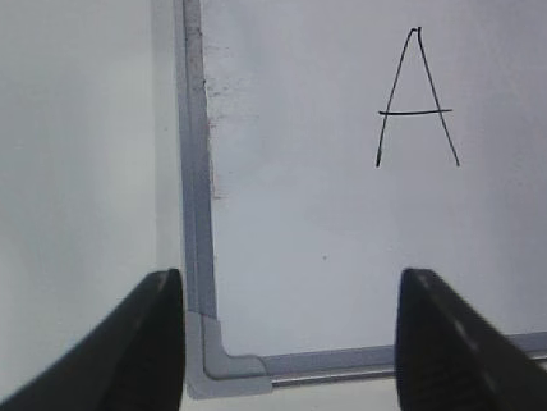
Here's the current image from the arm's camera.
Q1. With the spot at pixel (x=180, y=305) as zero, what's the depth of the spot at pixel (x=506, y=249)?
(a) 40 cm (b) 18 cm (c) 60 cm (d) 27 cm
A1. (d)

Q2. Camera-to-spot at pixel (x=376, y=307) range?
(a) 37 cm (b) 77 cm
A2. (a)

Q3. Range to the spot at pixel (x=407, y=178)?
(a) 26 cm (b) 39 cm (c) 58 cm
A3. (b)

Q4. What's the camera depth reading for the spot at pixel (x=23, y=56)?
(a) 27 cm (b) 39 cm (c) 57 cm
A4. (b)

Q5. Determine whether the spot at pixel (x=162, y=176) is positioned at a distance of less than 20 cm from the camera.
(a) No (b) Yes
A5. (a)

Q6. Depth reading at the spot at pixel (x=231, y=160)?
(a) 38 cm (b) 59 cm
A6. (a)

